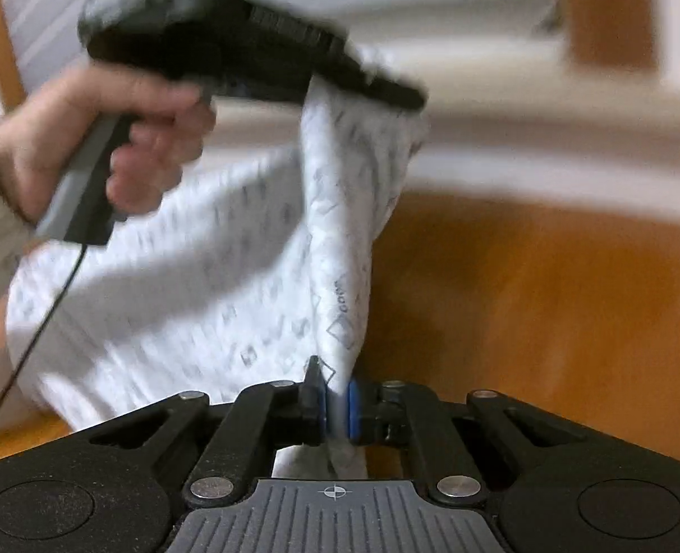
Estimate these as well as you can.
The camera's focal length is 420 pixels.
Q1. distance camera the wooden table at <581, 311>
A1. about 212 mm

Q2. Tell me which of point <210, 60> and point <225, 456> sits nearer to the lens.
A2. point <225, 456>

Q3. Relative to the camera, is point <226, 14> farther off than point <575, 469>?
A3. yes

